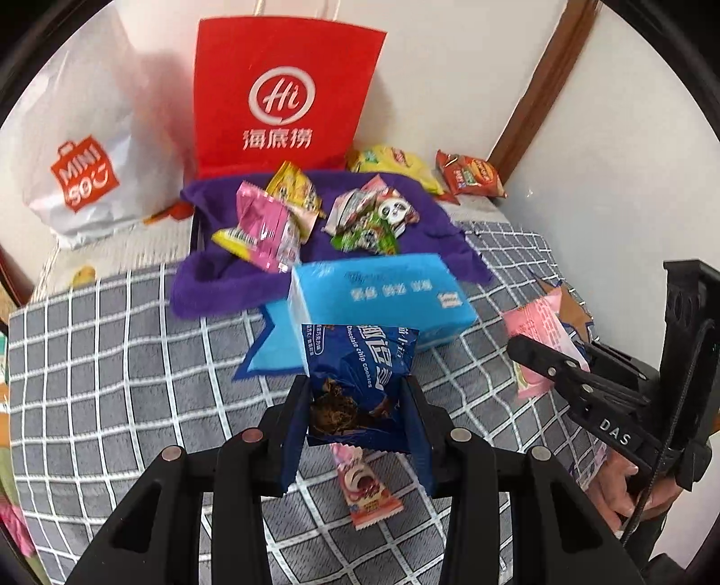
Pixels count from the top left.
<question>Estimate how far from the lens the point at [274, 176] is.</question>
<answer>About 351 millimetres.</answer>
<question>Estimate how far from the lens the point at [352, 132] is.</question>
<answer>About 341 millimetres.</answer>
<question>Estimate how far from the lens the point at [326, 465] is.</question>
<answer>About 190 millimetres.</answer>
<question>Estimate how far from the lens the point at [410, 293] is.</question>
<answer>About 234 millimetres.</answer>
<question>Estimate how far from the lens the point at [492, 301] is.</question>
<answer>About 344 millimetres.</answer>
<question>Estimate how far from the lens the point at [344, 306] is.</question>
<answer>About 211 millimetres.</answer>
